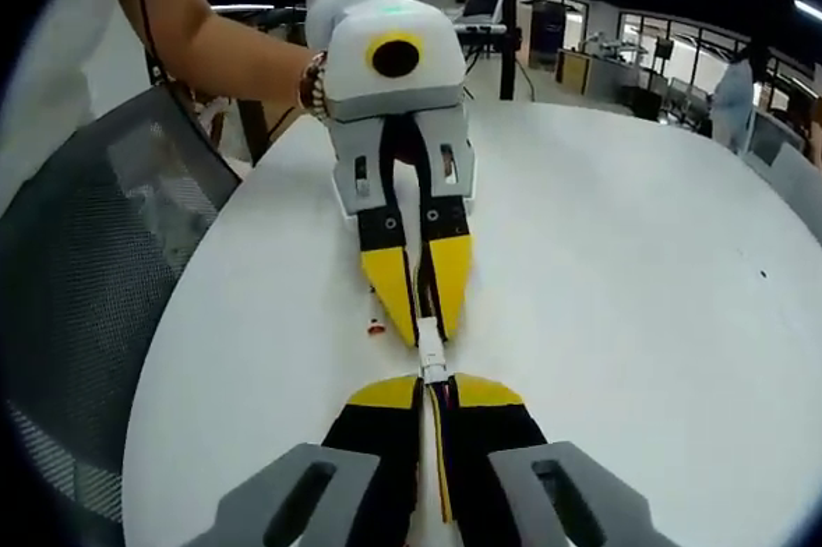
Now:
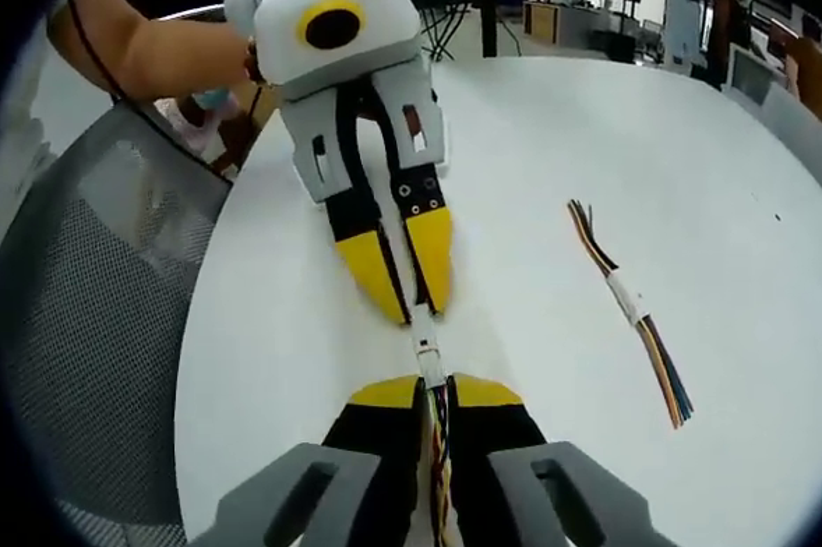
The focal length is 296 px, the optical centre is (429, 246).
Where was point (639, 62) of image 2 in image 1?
[663, 120]
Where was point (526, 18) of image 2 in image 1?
[559, 67]
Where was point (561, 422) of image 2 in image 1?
hidden
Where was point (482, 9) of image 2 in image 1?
[503, 51]
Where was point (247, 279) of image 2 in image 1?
[236, 259]
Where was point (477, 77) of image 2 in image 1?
[484, 117]
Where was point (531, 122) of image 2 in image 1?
[518, 162]
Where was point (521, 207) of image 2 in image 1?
[482, 234]
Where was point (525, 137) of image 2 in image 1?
[508, 175]
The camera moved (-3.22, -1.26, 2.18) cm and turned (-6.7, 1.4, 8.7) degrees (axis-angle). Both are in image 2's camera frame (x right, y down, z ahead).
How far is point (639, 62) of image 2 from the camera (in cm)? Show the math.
Match in image 1: (663, 120)
Lens distortion: too large to triangulate
Estimated depth ≈ 290.0 cm
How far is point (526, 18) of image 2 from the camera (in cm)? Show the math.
Match in image 1: (559, 67)
Lens distortion: too large to triangulate
Estimated depth ≈ 354.3 cm
